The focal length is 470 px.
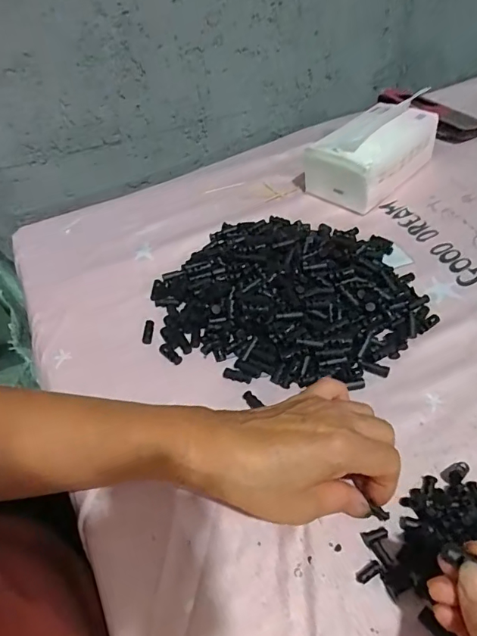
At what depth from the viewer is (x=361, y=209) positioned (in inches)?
21.44

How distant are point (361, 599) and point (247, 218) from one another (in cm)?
40.5

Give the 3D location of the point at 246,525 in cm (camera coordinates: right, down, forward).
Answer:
(0.6, 14.4, 32.7)

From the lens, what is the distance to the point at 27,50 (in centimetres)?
70.4

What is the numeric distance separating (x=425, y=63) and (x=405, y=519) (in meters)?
0.931

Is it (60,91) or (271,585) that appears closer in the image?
(271,585)

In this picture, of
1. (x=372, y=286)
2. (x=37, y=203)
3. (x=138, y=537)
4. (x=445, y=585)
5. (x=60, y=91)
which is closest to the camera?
(x=445, y=585)

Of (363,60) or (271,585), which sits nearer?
(271,585)

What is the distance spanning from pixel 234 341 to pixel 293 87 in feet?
2.244

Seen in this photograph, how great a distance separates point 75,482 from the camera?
30.0cm

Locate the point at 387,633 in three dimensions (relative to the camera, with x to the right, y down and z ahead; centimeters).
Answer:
(8.8, 18.7, 27.9)

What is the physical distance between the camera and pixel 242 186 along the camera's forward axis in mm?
616

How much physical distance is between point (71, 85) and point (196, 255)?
1.498 ft

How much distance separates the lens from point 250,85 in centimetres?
88.0

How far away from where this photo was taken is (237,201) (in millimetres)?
588

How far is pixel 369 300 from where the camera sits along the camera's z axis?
435 mm

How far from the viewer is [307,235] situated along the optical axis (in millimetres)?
503

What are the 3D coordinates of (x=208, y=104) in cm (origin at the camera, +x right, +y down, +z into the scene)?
(-5.6, -39.8, 87.3)

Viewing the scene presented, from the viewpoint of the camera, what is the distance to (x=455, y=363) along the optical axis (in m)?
0.405

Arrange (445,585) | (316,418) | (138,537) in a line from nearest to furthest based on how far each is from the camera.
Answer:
(445,585) < (316,418) < (138,537)

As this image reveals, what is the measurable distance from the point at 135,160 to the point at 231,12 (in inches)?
11.66

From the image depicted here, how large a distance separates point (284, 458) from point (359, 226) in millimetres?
340
